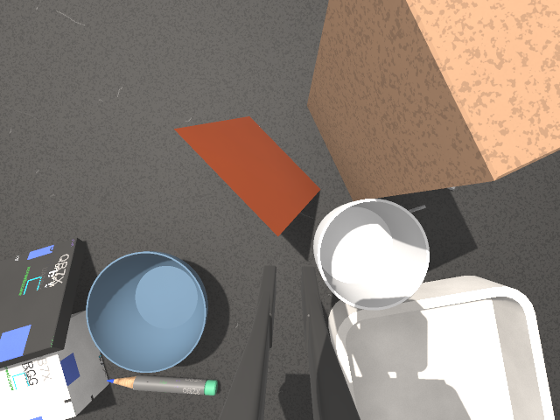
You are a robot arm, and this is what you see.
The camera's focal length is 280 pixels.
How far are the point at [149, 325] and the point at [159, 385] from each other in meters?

0.049

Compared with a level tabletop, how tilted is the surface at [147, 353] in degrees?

68

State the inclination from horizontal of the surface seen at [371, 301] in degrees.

89

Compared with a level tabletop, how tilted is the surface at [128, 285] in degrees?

53

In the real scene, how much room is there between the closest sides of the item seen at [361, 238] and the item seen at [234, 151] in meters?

0.017

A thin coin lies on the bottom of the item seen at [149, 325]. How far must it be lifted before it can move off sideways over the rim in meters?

0.036

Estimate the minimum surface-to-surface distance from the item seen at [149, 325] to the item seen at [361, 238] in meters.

0.085

